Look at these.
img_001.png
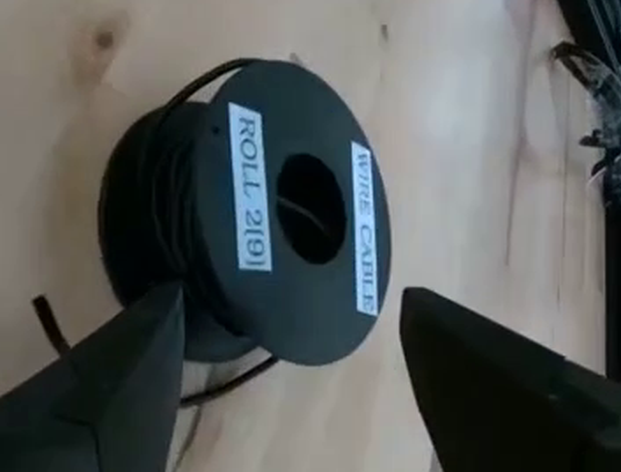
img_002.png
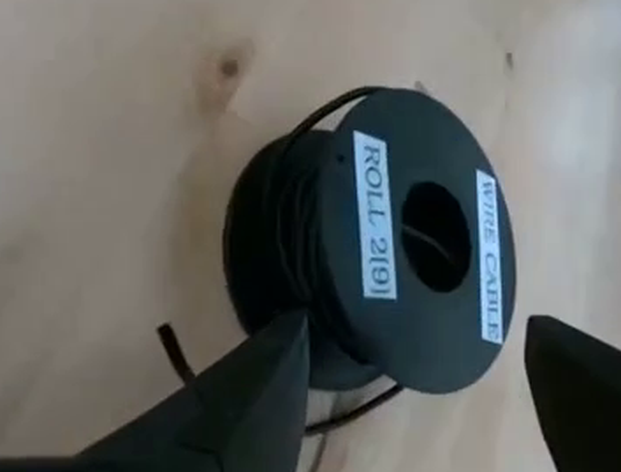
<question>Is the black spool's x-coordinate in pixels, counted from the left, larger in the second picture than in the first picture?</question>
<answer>yes</answer>
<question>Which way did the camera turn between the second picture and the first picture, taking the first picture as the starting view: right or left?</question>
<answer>left</answer>
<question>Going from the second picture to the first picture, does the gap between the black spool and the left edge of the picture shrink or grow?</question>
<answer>shrink</answer>
